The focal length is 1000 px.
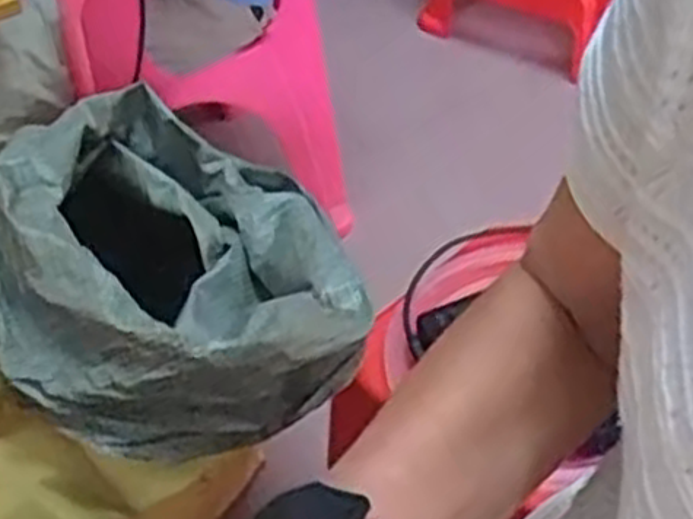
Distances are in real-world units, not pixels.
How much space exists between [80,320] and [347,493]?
33.1cm

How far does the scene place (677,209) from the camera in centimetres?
27.9

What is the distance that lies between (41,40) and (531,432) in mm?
680

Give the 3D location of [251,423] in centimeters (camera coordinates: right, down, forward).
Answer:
(-6.1, 10.6, 65.2)

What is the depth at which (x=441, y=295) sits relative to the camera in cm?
85.2

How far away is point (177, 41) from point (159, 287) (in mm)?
298

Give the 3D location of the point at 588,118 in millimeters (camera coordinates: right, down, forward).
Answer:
(80, -46, 331)

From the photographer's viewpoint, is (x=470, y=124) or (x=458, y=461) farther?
(x=470, y=124)

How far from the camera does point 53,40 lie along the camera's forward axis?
0.91 meters

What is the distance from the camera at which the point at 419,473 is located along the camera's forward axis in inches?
13.08

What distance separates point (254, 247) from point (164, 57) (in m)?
0.27

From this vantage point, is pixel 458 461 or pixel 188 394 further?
pixel 188 394

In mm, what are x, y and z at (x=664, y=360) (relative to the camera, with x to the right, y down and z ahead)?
(86, 27, 278)

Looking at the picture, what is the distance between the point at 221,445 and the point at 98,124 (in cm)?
27.8

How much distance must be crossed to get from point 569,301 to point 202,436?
1.057 ft

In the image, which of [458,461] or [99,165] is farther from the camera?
[99,165]

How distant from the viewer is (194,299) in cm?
77.1

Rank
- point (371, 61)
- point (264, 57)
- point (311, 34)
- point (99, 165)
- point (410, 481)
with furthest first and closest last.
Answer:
point (371, 61) → point (311, 34) → point (264, 57) → point (99, 165) → point (410, 481)

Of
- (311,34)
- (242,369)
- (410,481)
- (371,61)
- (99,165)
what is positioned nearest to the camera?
(410,481)

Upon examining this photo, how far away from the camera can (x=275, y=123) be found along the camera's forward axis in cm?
122.6

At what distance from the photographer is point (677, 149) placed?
0.28 metres

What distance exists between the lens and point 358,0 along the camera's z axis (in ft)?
5.32

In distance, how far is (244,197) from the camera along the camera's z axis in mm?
855
